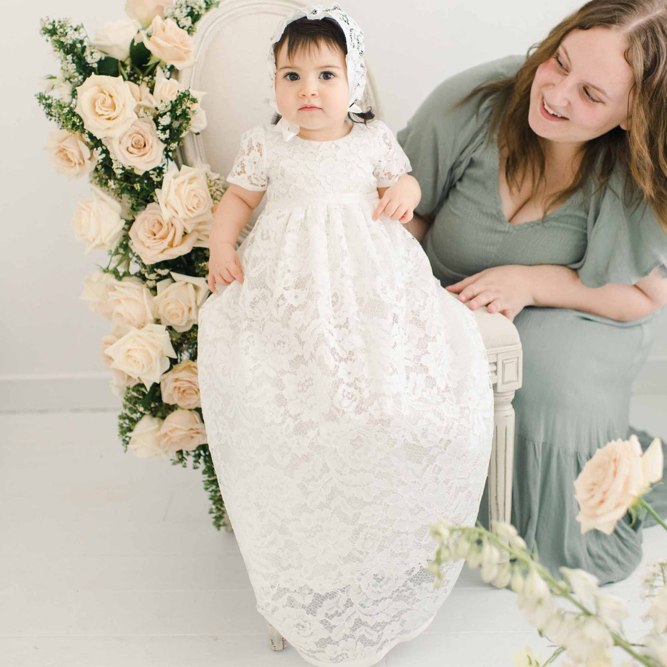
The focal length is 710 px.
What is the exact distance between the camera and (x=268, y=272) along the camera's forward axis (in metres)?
1.27

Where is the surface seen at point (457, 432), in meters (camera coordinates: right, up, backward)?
(0.20, -0.16, -1.17)

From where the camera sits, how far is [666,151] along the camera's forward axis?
1353 mm

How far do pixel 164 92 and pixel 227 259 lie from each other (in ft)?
1.07

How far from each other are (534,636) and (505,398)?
46 centimetres

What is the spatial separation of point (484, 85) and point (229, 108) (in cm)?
56

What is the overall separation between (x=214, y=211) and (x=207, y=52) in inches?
13.2

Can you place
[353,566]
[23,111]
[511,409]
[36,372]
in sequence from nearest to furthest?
[353,566] → [511,409] → [23,111] → [36,372]

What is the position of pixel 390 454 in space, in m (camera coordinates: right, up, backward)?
(0.09, -0.19, -1.13)

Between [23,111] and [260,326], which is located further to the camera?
[23,111]

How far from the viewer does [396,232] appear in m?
1.34

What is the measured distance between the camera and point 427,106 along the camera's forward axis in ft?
5.22

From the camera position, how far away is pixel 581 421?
1473 mm

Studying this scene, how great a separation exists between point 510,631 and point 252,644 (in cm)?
50

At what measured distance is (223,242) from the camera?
1330 mm

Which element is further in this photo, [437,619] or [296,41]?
[437,619]

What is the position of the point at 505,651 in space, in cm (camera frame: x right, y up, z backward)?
(32, -60, -134)

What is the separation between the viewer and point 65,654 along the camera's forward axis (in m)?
1.35

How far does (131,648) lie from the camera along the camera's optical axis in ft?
4.48

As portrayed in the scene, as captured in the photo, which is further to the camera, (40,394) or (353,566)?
(40,394)

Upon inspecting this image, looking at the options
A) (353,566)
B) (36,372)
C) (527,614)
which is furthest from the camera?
(36,372)

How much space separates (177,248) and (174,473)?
0.80 m

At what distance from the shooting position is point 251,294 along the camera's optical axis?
1.26 metres
